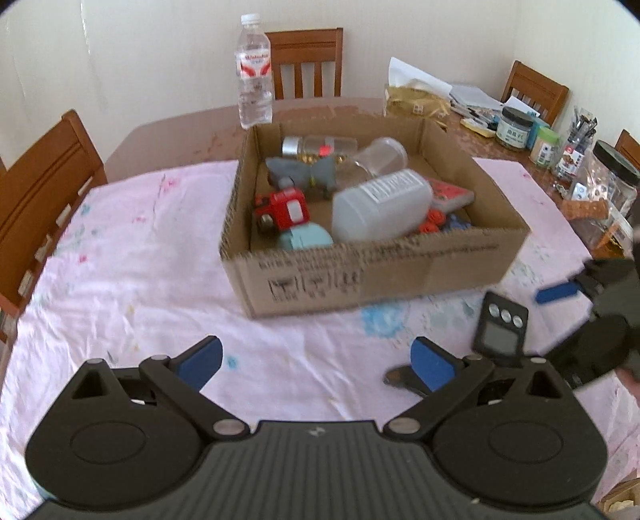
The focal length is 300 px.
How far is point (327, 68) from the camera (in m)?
1.032
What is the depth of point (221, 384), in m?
0.208
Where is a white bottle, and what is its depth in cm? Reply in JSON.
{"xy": [252, 51], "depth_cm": 38.1}
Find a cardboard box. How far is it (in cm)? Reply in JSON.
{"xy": [274, 282], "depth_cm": 20.9}
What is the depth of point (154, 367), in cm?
8.4
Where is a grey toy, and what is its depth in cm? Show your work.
Location: (285, 172)
Endpoints: (268, 178), (335, 176)
Apparent span = sqrt((335 - 268)**2 + (178 - 176)**2) = 67 px
True span ~ 6.9 cm
Depth = focal length * true span / apparent span = 300 * 6.9 / 67 = 30.9 cm
